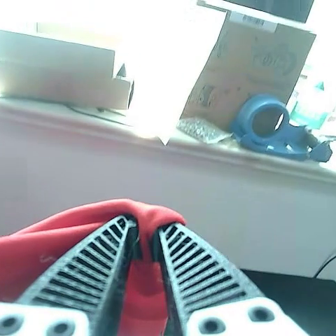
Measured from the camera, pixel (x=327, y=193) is 59.2 centimeters away.
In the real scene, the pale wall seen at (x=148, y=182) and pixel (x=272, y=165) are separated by 21.4 centimeters, point to point.
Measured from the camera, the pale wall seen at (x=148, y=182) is 54.2 centimeters away.
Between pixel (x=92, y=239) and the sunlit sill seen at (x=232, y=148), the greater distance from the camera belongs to the sunlit sill seen at (x=232, y=148).
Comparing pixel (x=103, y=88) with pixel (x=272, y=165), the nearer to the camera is pixel (x=103, y=88).
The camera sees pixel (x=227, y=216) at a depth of 59.7 centimeters.
